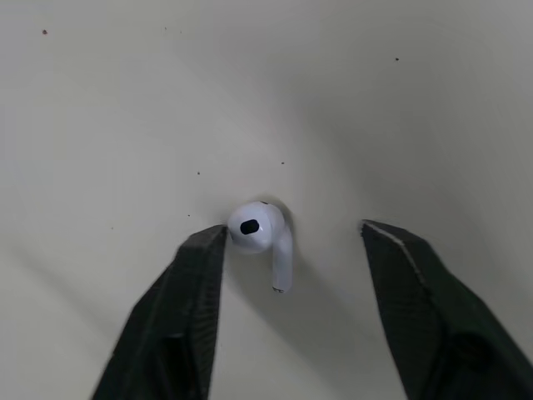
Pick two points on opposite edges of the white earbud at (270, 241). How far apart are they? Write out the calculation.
True span ≈ 2.5 cm
Opposite edges: (240, 207), (291, 266)
Apparent span = sqrt((291 - 240)^2 + (266 - 207)^2) = 78 px
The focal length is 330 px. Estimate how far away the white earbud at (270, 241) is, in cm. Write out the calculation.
Distance from the camera = focal length * true span / apparent span = 330 * 2.5 / 78 = 10.6 cm
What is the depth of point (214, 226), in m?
0.099
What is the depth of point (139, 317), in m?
0.067
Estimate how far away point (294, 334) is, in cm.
11.1
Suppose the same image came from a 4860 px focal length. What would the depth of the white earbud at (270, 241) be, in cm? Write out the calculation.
Distance from the camera = focal length * true span / apparent span = 4860 * 2.5 / 78 = 155.8 cm
